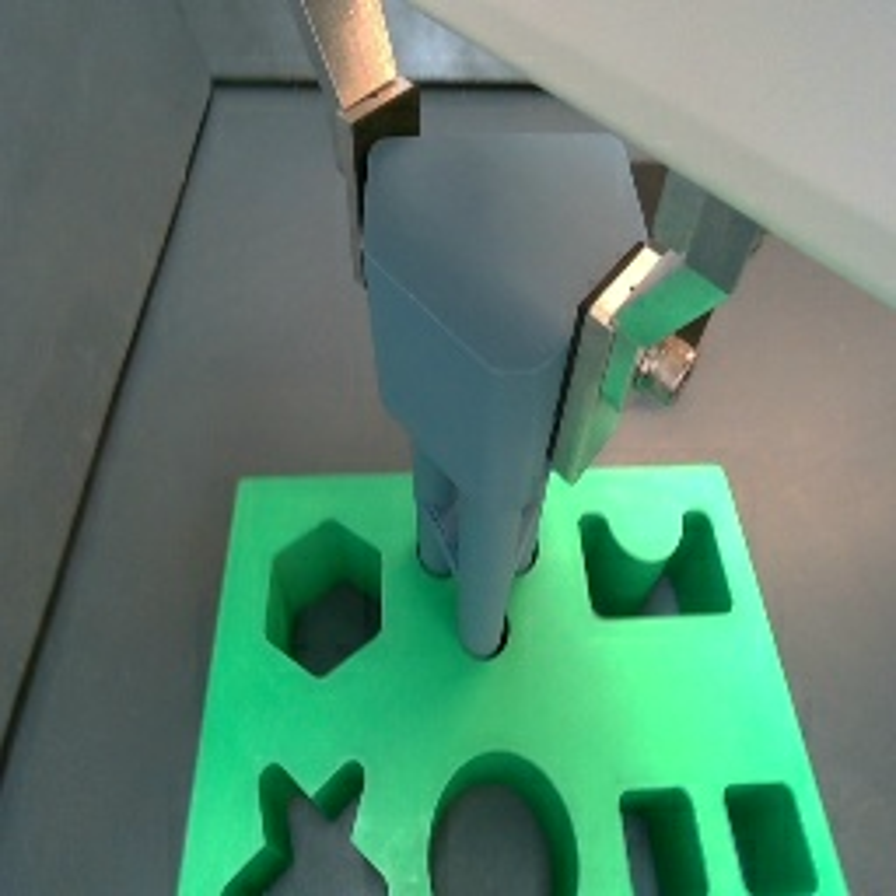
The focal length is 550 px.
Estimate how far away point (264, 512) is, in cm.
24.7
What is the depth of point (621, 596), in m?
0.264
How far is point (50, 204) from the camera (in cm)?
30.0
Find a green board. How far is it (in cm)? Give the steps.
Location: (638, 673)
Edges: (211, 682), (782, 682)
Span in the image = 782 − 211 = 571 px
Real span ≈ 22.7 cm
Distance from the camera = focal length × real span / span in the image = 550 × 22.7 / 571 = 21.9 cm
